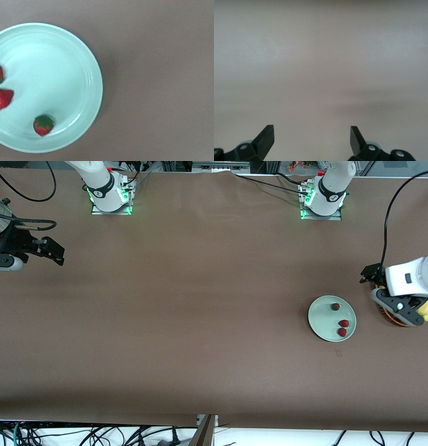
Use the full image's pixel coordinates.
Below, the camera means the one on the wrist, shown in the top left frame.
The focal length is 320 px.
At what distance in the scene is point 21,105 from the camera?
1.601 ft

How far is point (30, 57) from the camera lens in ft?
1.566

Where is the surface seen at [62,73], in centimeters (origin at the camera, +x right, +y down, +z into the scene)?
(-6.9, -1.0, 49.2)

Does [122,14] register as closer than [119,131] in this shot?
Yes

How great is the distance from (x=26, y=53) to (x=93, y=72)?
10.4cm

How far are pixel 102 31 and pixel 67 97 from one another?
115 mm

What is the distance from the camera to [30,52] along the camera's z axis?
47.5cm

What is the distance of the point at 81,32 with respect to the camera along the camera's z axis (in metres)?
0.489

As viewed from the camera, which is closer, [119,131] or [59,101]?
[59,101]

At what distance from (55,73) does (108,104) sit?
101mm

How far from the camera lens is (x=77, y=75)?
49.5cm

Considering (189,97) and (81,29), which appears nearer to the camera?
(81,29)

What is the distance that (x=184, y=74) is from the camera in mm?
536

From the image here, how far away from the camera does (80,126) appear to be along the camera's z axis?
50.0cm

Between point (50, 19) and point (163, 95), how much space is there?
0.219 metres

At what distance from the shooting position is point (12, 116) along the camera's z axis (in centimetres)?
48.8

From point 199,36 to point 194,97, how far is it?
10.0 cm

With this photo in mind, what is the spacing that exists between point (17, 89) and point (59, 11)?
134 mm

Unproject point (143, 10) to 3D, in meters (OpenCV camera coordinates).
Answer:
(0.055, -0.106, 0.501)

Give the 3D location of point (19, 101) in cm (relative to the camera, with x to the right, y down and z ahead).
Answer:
(-13.7, 3.2, 48.6)

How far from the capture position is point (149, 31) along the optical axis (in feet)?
1.673
